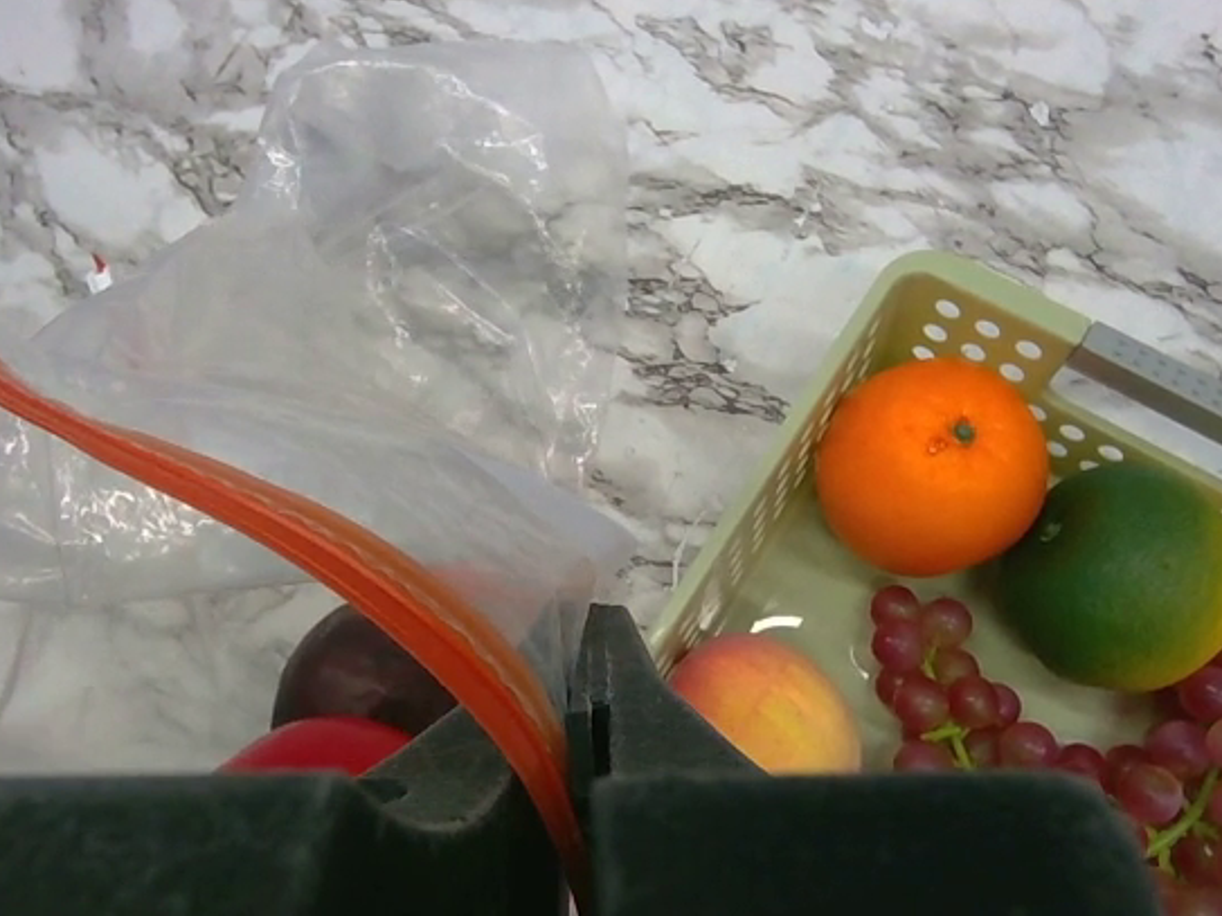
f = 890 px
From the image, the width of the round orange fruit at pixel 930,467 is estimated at 7.3 cm.
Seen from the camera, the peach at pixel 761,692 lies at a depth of 26.7 cm.
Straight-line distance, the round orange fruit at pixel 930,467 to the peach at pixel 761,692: 8.8 cm.
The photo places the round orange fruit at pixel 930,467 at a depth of 27.7 cm.
